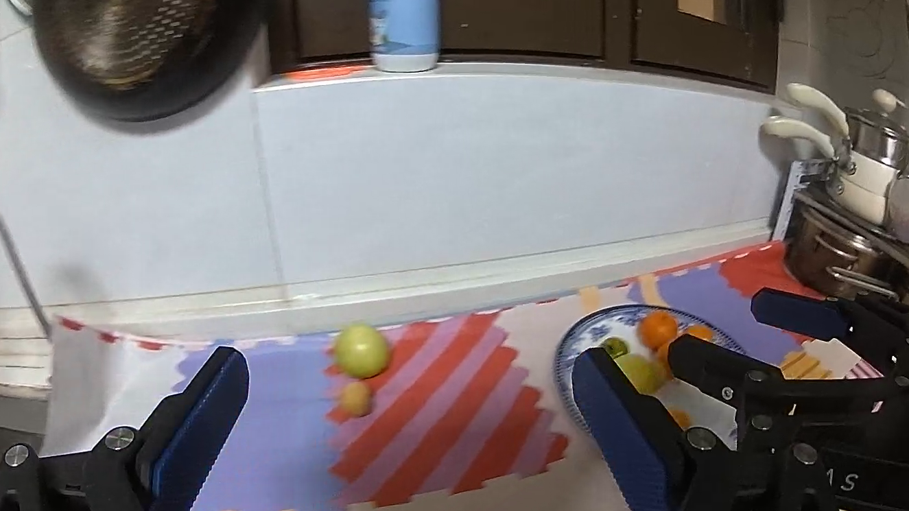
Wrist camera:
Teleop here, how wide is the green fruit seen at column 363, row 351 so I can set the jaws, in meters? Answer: Probably around 0.05 m.
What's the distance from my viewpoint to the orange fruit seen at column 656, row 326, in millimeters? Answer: The orange fruit seen at column 656, row 326 sits about 352 mm away.
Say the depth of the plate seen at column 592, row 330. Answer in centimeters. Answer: That's 38 cm.
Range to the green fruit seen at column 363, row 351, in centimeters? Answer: Somewhere near 35 cm.
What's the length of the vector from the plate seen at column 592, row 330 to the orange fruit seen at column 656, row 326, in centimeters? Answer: Roughly 7 cm in a straight line.
